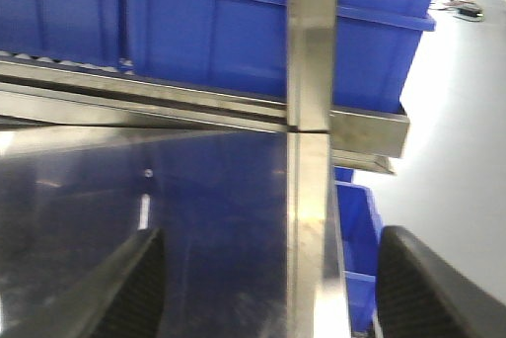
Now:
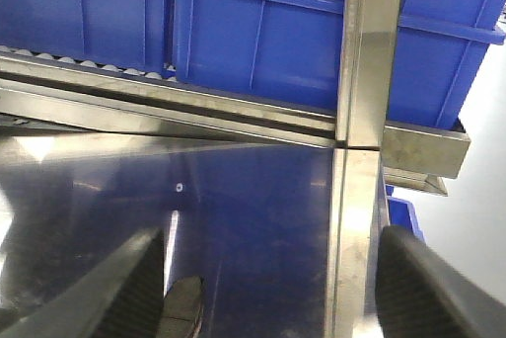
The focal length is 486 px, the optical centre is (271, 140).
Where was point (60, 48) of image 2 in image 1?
[16, 45]
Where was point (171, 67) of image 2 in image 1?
[127, 62]
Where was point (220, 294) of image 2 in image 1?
[178, 265]
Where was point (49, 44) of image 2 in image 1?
[4, 42]
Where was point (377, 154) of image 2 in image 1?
[325, 136]
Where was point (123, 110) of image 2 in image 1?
[82, 103]
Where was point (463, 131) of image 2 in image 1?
[404, 114]
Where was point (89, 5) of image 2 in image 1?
[43, 2]
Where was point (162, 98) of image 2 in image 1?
[120, 90]
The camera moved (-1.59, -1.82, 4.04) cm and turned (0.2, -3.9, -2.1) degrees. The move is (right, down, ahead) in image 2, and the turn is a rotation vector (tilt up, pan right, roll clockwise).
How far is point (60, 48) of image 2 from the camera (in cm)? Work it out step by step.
Same point in image 1: (16, 45)
Lens distortion: small
Corrected for the turn = (16, 45) rotated by (-0.2, 3.9, 2.1) degrees = (60, 41)
Disparity in y = 41 − 48 = -7 px, too small to triangulate
Depth ≈ 81.5 cm
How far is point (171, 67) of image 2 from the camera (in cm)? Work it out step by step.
Same point in image 1: (127, 62)
Lens distortion: small
Corrected for the turn = (127, 62) rotated by (-0.2, 3.9, 2.1) degrees = (165, 61)
Disparity in x = 165 − 171 = -6 px, too small to triangulate
Depth ≈ 81.4 cm
